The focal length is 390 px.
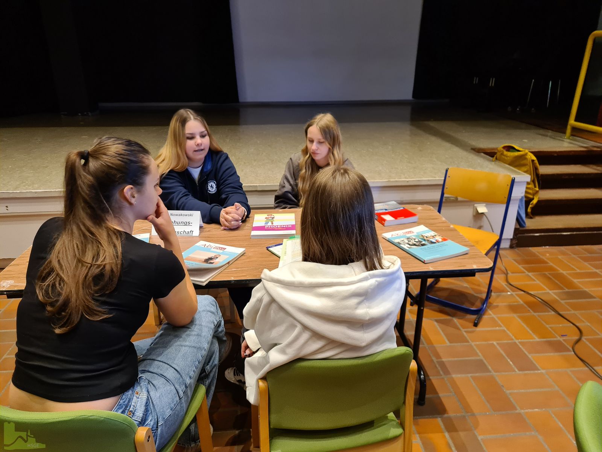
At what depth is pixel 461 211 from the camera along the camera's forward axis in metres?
3.33

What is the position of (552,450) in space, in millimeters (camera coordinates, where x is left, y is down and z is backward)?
(-1074, 957, -1669)

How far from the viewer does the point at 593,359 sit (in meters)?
2.19

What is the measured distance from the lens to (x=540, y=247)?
353 centimetres

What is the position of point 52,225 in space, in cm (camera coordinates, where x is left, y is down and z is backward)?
(77, 0, -120)

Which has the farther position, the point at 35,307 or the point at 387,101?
the point at 387,101

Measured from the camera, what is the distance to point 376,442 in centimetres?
113

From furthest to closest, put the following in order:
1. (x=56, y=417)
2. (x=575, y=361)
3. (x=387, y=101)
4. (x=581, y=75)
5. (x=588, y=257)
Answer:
1. (x=387, y=101)
2. (x=581, y=75)
3. (x=588, y=257)
4. (x=575, y=361)
5. (x=56, y=417)

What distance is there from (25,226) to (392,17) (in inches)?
267

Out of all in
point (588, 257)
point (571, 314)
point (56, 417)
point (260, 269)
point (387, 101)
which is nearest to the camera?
point (56, 417)

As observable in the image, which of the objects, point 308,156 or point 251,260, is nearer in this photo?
point 251,260

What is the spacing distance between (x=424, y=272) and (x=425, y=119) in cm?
515

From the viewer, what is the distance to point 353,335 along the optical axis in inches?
39.4

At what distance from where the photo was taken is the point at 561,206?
3.79 m

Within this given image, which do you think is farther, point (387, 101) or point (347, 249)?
point (387, 101)

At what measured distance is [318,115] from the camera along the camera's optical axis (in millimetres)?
2396

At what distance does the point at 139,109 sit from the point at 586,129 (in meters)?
6.71

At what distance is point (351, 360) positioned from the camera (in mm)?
979

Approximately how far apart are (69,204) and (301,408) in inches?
34.6

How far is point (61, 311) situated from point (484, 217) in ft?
10.6

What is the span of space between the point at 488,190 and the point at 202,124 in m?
1.87

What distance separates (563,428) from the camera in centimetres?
178

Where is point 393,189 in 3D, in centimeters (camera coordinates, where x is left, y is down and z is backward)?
(-78, -31, -330)
